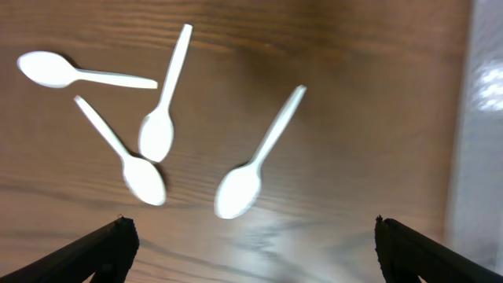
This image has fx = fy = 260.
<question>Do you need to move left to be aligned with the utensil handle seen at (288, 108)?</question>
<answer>no</answer>
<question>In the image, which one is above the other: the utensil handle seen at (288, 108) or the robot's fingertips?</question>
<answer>The utensil handle seen at (288, 108) appears above the robot's fingertips in the image.</answer>
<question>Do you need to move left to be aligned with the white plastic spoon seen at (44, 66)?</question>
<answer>yes</answer>
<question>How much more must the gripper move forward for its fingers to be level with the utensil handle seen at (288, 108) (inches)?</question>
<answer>Something like 8.0 in.</answer>
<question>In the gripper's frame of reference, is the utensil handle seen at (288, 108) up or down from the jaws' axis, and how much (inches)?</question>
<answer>Move the gripper 0.8 in down.</answer>
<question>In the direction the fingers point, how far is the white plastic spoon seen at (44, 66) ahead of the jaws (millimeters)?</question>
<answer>It's 259 mm.</answer>
